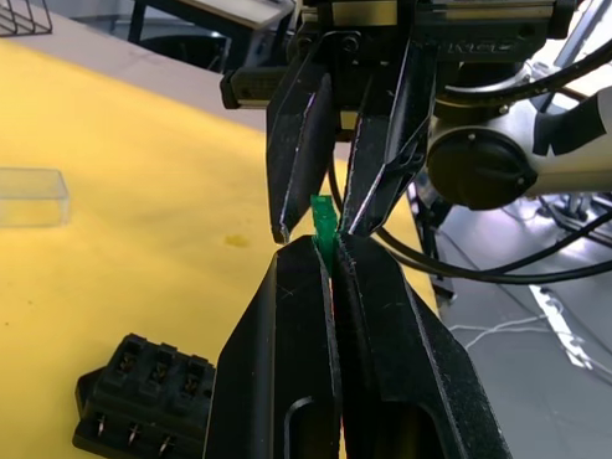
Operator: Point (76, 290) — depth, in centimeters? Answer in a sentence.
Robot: Along the camera's viewing axis, point (76, 290) is 26.4 centimeters out.
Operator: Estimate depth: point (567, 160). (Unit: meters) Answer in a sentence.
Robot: Point (567, 160) sits 0.310 meters from the camera.
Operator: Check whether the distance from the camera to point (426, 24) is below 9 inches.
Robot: Yes
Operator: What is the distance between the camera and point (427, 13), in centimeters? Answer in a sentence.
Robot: The camera is separated from point (427, 13) by 15.0 centimeters.
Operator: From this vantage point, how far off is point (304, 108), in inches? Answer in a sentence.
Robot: From the viewpoint of this photo, point (304, 108) is 5.0 inches away.
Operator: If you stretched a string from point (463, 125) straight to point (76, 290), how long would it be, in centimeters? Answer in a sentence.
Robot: Going straight from point (463, 125) to point (76, 290) covers 24.9 centimeters.
